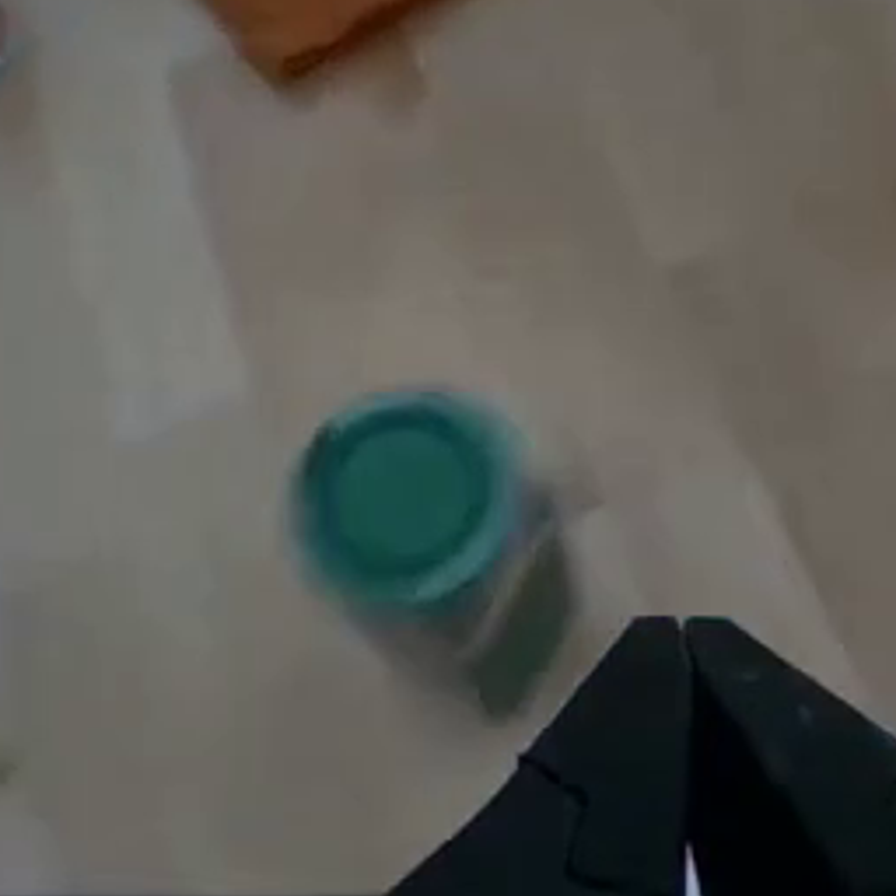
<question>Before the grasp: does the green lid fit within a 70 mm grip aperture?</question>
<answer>Yes.</answer>
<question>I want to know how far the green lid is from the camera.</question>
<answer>211 mm.</answer>
